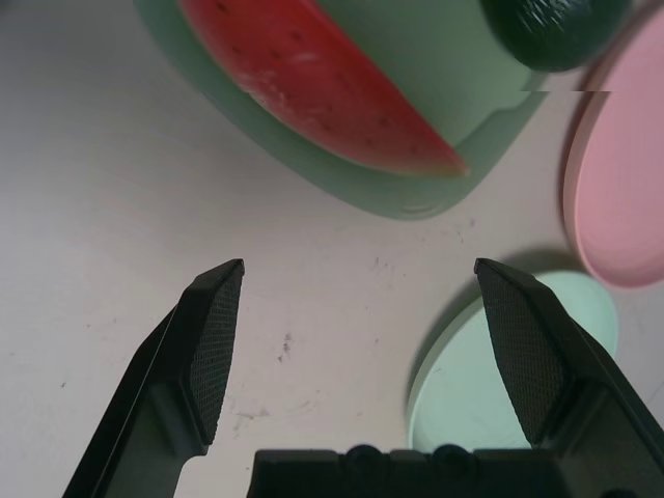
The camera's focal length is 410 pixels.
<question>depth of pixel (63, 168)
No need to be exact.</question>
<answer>Roughly 7 in.</answer>
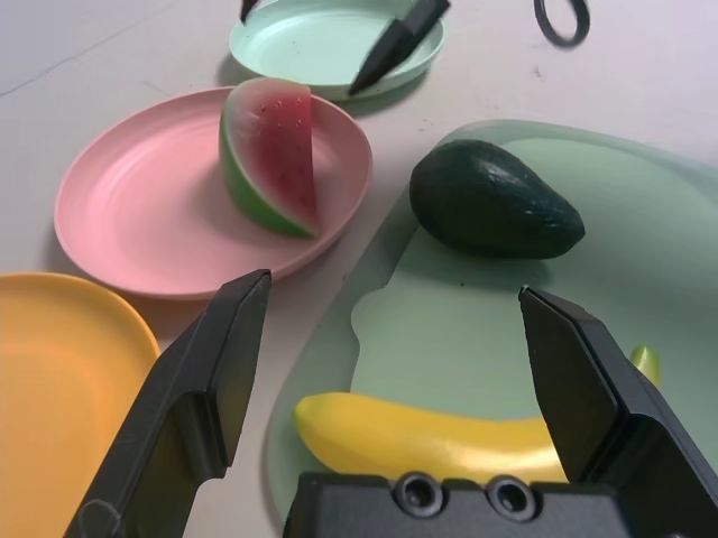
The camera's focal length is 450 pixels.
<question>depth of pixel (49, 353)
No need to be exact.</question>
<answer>Roughly 9 in.</answer>
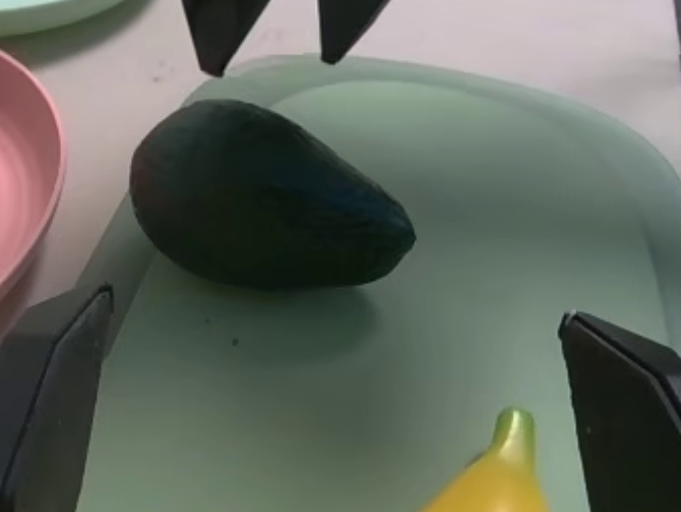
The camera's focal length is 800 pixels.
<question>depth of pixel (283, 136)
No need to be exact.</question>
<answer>Roughly 10 in.</answer>
